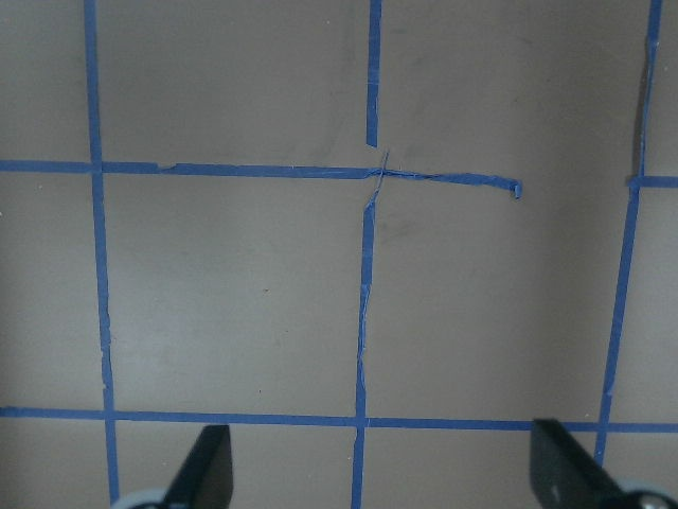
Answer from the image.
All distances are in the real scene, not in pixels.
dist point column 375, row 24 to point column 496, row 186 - 174 millimeters
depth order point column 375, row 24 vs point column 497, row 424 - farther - point column 497, row 424
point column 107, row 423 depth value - 481 millimeters
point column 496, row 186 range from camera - 440 millimeters
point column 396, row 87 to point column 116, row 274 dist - 305 millimeters
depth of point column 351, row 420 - 480 millimeters
